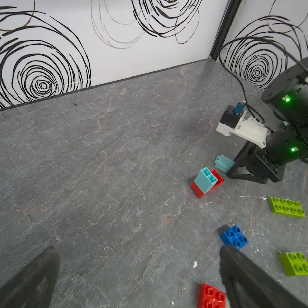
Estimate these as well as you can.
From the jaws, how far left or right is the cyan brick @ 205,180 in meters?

right: 0.125m

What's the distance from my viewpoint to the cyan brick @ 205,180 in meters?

approx. 0.325m

